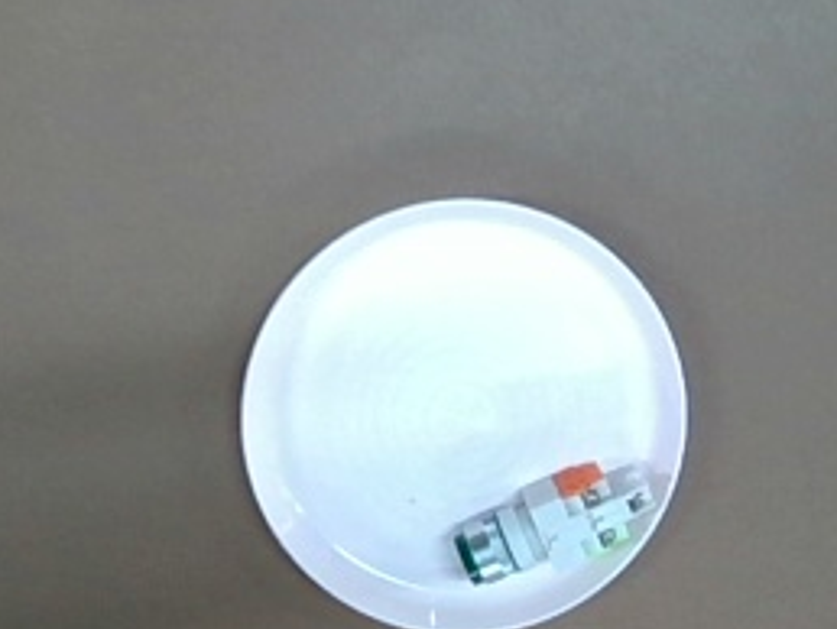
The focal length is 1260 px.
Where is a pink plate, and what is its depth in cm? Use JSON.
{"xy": [364, 406], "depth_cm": 53.1}
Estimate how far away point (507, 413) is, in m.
0.532
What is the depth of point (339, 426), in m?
0.533
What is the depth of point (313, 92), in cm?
50.4
